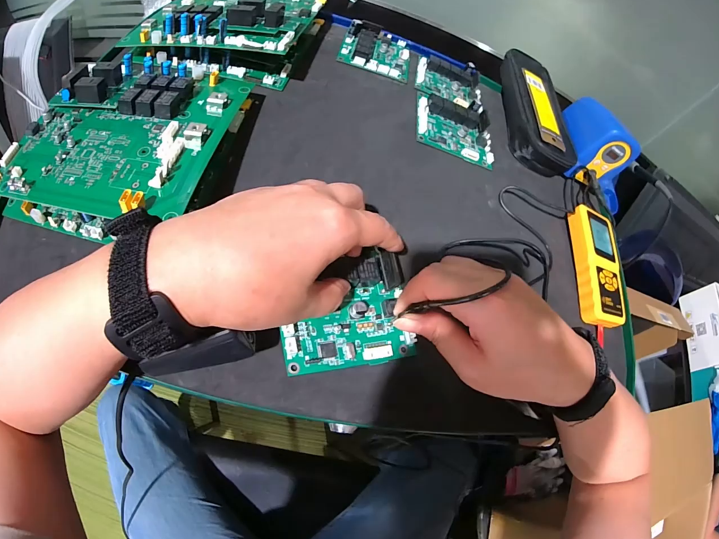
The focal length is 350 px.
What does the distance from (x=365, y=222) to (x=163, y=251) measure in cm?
10.6

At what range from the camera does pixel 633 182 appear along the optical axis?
98.8cm

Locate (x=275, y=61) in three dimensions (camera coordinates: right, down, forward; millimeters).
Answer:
(-92, -217, 310)

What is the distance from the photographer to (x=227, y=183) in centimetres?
25.5

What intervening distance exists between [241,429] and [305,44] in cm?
99.7

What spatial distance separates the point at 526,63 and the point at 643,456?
1.798ft

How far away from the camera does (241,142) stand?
274 millimetres

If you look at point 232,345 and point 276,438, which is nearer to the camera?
point 232,345

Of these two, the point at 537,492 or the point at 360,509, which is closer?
the point at 360,509

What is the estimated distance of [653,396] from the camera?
0.741 m

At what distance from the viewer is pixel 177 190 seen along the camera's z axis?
0.197 meters

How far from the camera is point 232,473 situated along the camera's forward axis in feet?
1.683

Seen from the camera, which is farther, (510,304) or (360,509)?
(360,509)

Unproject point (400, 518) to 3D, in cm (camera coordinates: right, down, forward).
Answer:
(5.7, 41.0, 46.3)

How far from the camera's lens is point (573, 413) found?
0.185 metres

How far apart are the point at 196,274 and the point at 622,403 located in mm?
289

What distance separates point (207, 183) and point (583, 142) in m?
0.448

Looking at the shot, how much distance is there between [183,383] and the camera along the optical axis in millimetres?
191

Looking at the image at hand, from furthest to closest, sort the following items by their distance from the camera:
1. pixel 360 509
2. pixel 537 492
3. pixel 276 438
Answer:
pixel 276 438, pixel 537 492, pixel 360 509

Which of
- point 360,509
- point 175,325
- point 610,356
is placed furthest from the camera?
point 360,509

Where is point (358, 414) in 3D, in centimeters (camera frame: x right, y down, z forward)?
(-0.2, 9.8, 22.1)

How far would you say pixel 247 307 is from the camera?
0.144m

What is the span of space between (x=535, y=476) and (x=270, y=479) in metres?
0.541
